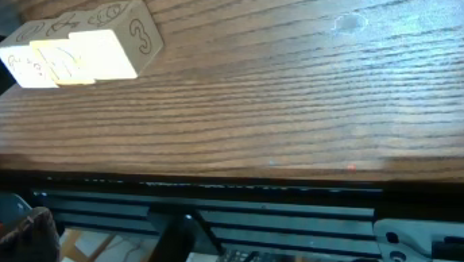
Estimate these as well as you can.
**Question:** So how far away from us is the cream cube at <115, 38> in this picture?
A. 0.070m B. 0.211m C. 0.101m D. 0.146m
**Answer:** B. 0.211m

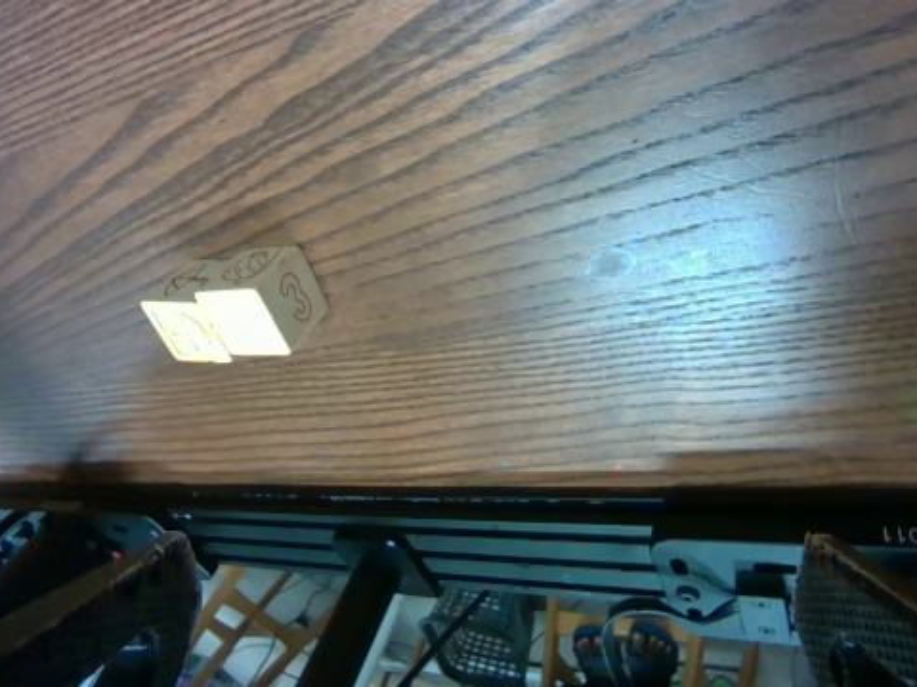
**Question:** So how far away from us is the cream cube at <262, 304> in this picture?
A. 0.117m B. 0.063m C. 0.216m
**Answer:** C. 0.216m

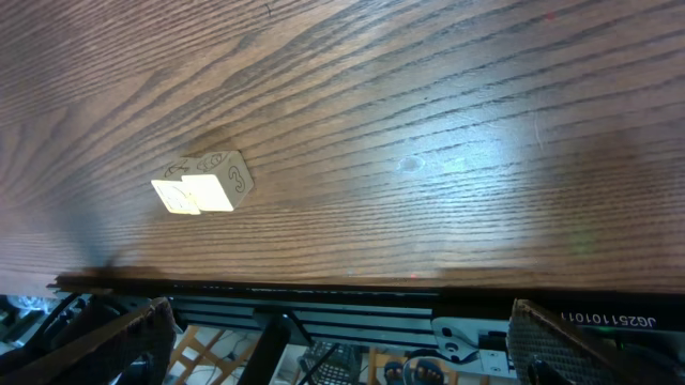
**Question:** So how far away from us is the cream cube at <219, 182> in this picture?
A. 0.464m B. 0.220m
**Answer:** B. 0.220m

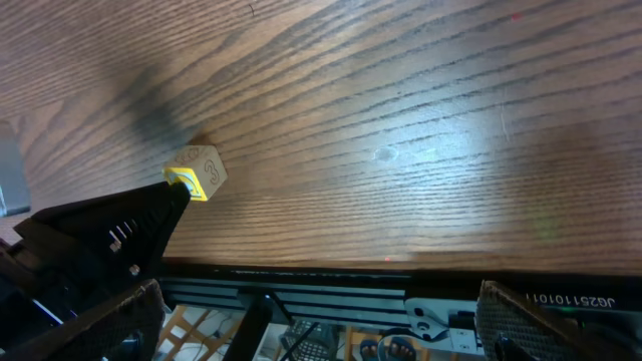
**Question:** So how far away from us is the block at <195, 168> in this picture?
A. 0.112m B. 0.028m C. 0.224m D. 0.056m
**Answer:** C. 0.224m

